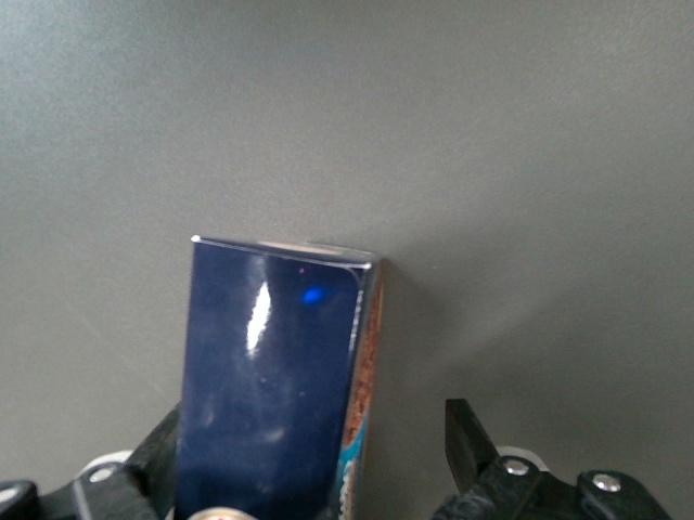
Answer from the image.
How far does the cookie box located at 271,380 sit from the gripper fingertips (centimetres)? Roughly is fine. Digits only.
7
